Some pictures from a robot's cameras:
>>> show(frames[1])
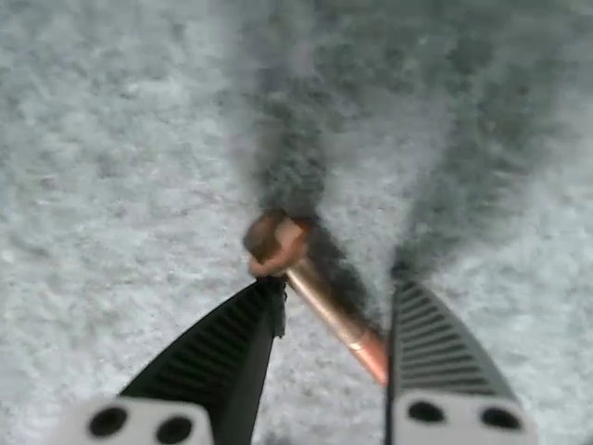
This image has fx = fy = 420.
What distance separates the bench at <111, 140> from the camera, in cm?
approx. 11.1 cm
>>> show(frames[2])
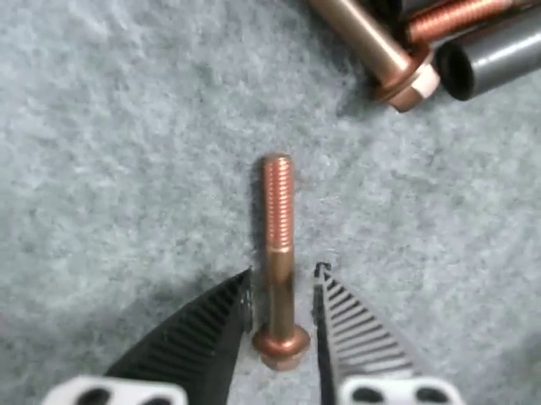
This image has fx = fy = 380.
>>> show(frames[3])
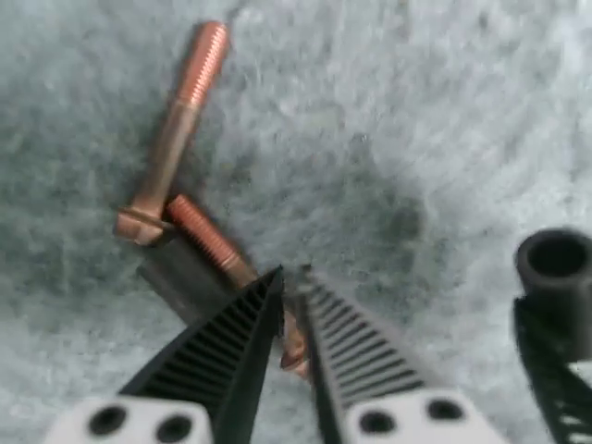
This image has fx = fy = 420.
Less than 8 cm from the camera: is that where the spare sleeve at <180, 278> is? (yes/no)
no
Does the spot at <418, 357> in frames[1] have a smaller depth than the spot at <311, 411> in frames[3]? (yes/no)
yes
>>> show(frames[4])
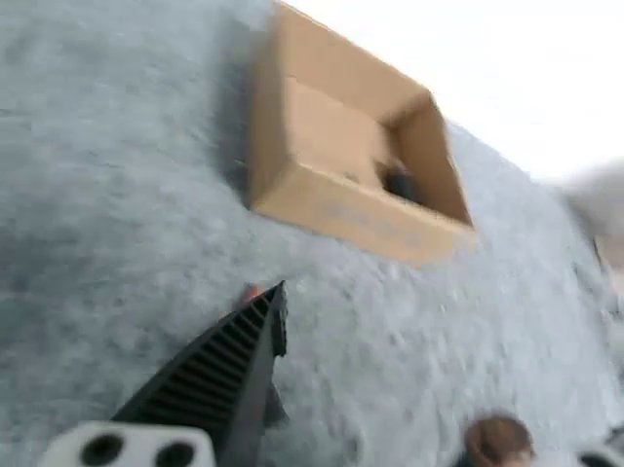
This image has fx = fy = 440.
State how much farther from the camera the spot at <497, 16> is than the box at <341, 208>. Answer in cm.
approx. 14.9 cm
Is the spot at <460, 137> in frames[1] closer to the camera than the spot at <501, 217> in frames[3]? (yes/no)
yes
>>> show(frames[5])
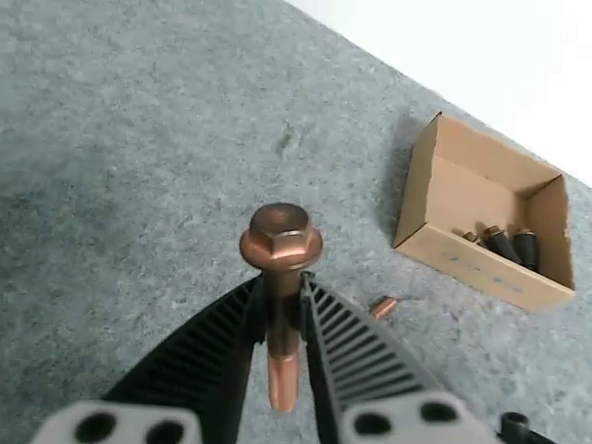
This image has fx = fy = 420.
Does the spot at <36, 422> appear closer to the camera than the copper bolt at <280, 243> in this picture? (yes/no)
no
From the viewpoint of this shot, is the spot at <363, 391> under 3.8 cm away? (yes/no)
no
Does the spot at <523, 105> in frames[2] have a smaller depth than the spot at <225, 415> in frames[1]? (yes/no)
no
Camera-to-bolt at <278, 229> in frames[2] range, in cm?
approx. 11.9 cm
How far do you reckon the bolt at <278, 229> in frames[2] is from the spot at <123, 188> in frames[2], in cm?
approx. 5.0 cm
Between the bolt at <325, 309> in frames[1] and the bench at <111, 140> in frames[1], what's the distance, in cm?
approx. 7.5 cm
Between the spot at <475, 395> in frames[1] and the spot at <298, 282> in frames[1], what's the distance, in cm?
approx. 5.5 cm
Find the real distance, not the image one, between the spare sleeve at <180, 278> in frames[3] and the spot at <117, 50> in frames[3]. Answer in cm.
approx. 7.7 cm
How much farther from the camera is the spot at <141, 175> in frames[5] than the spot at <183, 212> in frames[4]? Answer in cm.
10.1 cm
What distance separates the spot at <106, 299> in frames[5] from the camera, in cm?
approx. 28.7 cm
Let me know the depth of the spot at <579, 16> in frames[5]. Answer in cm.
approx. 40.5 cm
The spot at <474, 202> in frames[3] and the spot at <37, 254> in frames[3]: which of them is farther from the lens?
the spot at <474, 202> in frames[3]
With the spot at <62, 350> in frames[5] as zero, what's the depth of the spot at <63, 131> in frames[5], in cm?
approx. 7.1 cm
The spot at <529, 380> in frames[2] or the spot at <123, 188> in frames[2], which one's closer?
the spot at <123, 188> in frames[2]
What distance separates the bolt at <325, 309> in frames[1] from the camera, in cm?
approx. 12.0 cm
